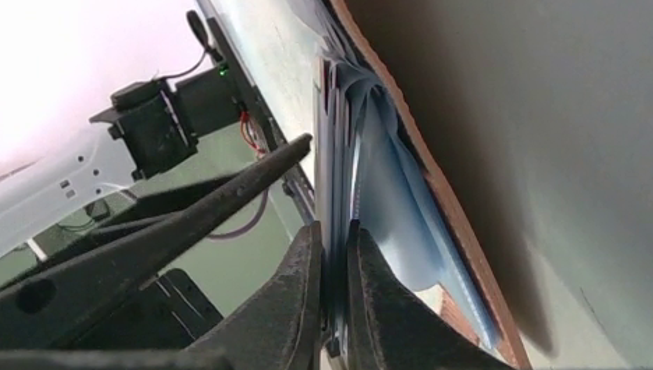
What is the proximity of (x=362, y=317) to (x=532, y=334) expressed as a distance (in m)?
0.074

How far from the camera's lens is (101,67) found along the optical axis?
0.904 m

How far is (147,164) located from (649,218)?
0.548 meters

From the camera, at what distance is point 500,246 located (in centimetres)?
14.1

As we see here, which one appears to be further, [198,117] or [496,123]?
[198,117]

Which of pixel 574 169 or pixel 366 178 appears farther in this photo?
pixel 366 178

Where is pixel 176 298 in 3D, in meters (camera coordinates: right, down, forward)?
(-0.052, 0.039, 0.210)

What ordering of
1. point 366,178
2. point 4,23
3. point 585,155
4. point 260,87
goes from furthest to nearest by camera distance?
point 4,23 → point 260,87 → point 366,178 → point 585,155

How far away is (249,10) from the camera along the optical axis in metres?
0.375

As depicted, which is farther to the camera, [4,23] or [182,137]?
[4,23]

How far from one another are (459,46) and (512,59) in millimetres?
19

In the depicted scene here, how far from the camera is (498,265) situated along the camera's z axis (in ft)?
0.486

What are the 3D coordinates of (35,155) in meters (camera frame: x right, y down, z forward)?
(-0.461, -0.047, 0.963)

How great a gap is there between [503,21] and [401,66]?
2.30 inches

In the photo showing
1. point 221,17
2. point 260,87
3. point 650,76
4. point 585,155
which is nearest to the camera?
point 650,76

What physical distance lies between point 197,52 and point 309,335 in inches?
36.28

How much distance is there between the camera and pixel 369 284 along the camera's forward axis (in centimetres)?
10.2

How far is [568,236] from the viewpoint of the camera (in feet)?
0.353

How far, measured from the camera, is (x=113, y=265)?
0.525 feet

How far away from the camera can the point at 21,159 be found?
95.9 centimetres

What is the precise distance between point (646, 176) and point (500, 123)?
3.7 cm

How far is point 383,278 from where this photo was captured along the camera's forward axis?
0.105 m

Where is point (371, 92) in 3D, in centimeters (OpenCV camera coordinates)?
(1.0, -2.1, 13.5)
